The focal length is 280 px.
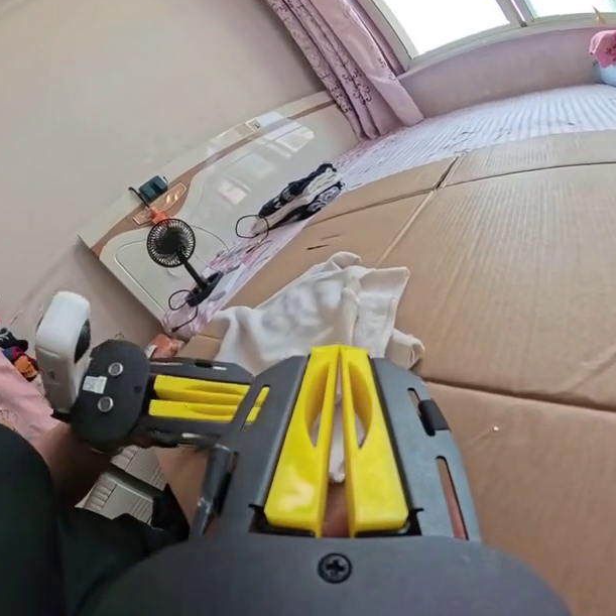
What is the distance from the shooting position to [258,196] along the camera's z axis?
5.185ft

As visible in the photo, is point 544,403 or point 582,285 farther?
point 582,285

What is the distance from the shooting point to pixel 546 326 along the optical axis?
18.2 centimetres

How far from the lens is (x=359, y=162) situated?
1518mm

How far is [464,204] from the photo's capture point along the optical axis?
1.422 feet

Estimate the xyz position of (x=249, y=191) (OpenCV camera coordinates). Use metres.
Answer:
(-0.336, -0.670, 1.550)

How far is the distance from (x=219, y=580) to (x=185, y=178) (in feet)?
5.392

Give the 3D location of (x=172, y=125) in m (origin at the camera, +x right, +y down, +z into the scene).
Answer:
(-0.786, -1.069, 1.378)

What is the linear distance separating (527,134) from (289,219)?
966 millimetres

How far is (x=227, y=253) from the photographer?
1346 mm

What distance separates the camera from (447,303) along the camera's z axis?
0.905ft

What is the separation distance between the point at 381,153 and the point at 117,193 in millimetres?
1397

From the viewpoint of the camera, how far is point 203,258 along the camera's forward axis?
1.352m

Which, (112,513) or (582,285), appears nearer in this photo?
(582,285)

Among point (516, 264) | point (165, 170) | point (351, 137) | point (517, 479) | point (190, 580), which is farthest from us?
point (351, 137)

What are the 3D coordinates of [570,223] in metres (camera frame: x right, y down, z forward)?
(0.313, -0.118, 0.247)

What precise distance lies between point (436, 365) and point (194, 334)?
81.3cm

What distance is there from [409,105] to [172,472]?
7.887 feet

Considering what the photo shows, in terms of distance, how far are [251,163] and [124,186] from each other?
2.372 feet

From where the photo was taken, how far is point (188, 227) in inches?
41.00

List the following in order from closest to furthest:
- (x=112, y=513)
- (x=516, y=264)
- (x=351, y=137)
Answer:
1. (x=516, y=264)
2. (x=112, y=513)
3. (x=351, y=137)

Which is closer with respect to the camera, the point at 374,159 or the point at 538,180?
the point at 538,180

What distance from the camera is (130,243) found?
3.923 feet
